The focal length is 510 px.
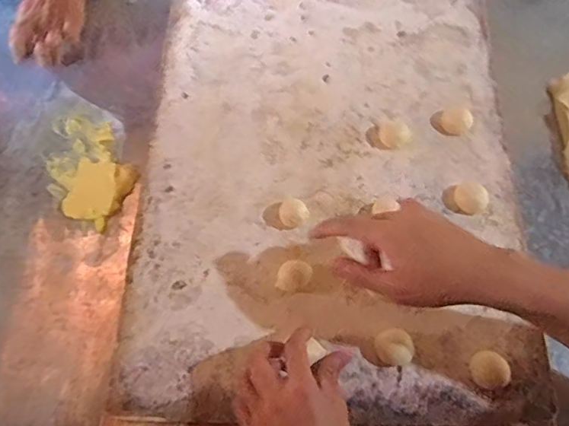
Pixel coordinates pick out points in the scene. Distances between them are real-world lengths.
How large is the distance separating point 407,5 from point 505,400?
49.8 cm

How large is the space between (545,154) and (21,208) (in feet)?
2.14

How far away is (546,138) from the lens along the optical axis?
2.076 feet

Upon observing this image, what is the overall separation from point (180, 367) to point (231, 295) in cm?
8.5

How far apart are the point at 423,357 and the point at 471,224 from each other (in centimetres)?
15.3

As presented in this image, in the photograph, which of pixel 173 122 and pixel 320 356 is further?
pixel 173 122

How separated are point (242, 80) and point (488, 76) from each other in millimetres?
308

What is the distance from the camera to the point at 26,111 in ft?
2.27

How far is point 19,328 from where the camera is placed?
57.2cm

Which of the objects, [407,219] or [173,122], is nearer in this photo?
[407,219]

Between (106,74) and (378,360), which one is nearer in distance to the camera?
(378,360)

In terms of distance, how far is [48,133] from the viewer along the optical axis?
2.152 feet

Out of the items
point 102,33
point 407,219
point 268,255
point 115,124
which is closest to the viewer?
point 407,219

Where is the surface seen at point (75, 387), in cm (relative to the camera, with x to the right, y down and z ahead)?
(-22.0, 18.4, 53.6)

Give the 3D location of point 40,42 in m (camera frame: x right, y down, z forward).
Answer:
(-0.328, -0.229, 0.685)

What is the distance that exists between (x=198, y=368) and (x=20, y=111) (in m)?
0.45

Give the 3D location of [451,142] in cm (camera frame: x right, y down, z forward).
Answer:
(19.4, -8.2, 58.4)

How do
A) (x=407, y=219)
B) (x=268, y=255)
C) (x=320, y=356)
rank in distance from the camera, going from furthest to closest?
(x=268, y=255), (x=320, y=356), (x=407, y=219)

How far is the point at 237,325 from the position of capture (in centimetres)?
51.0

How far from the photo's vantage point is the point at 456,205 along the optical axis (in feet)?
1.80

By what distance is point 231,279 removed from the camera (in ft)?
1.73

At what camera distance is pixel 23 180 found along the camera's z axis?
649mm

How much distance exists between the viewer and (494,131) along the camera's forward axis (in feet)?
1.93
